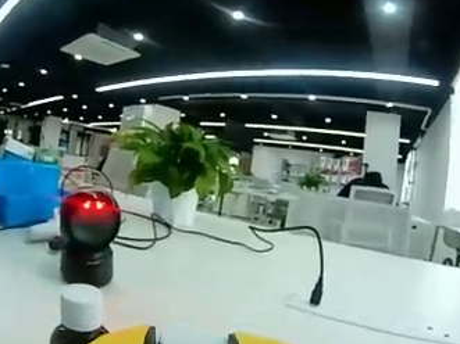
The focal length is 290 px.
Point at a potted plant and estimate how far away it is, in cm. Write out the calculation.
Location: (184, 167)
Endpoints: (144, 125), (205, 196)
Size in the image = √((205 - 144)² + (196 - 125)²) = 94 px
Real size ≈ 27.4 cm
Depth = focal length · real size / size in the image = 290 · 27.4 / 94 = 84.5 cm
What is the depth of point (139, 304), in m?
0.360
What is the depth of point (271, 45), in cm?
340.8
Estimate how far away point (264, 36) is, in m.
3.246
